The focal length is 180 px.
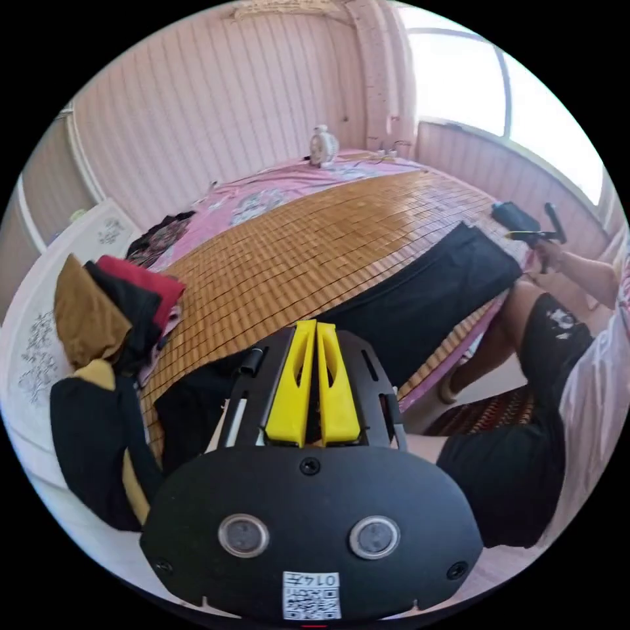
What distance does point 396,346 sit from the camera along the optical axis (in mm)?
295

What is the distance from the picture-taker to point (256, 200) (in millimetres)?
787

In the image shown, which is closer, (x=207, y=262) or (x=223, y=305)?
(x=223, y=305)

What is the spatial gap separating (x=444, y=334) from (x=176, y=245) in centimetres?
107.3

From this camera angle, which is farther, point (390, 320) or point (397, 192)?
point (397, 192)

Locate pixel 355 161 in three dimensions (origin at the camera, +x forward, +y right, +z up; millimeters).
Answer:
(999, 270, 1132)

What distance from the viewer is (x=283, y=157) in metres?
1.310

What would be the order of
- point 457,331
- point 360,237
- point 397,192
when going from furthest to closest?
point 397,192 > point 360,237 > point 457,331

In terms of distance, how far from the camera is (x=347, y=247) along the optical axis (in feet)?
1.514

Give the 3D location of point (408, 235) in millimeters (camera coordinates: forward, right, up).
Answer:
(457, 261, 247)

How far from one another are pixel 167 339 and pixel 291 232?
1.545ft

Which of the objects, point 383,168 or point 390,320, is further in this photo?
point 383,168

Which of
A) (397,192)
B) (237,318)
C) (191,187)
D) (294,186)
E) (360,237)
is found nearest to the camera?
(237,318)

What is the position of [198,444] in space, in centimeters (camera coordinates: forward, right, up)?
(23.9, -20.7, -21.4)

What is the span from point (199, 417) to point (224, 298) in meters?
0.274

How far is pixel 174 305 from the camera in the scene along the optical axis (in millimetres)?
372

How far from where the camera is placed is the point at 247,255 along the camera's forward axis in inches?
19.73

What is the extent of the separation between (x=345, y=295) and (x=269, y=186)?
0.975 metres

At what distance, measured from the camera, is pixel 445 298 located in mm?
327

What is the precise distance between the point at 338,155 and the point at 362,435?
1.817 m

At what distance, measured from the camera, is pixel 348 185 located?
72.1cm

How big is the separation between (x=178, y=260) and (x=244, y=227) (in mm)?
302

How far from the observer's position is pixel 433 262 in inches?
15.26
